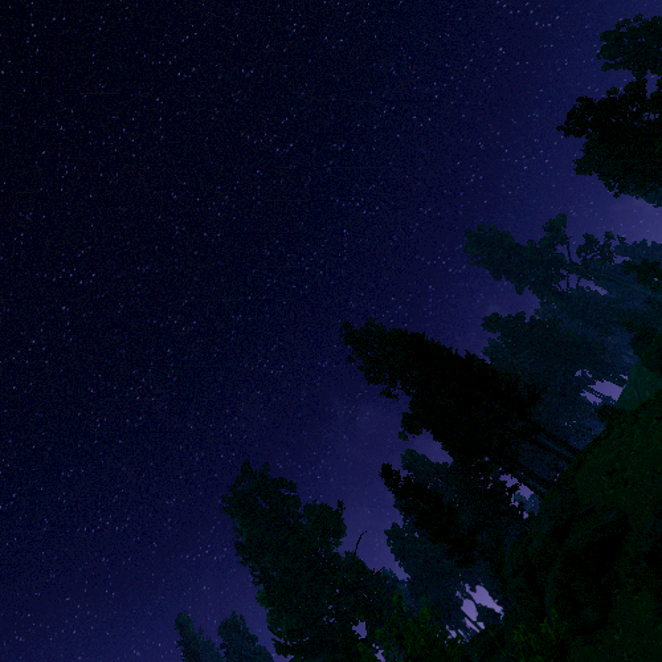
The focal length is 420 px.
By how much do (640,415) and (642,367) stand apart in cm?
5903

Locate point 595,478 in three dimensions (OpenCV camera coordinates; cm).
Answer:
(1411, 806, 2321)

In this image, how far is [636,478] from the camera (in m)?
20.8

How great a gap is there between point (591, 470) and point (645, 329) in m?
63.0

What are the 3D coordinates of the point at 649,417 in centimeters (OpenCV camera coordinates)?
(1613, 456, 2243)

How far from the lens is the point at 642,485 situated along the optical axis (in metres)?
20.3

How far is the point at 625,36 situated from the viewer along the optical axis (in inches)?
3121

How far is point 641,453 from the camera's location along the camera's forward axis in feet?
69.9

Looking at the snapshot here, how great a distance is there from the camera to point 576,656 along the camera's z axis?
77.7 feet

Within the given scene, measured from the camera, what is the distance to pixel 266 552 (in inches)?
2872

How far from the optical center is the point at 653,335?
72.8 meters

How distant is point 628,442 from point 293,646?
72.7 m

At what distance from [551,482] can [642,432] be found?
31904 millimetres

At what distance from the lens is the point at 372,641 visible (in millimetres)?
71824

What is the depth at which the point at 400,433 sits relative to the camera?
6494 centimetres

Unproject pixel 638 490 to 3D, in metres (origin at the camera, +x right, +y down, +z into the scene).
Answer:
(14.37, 7.61, 20.37)
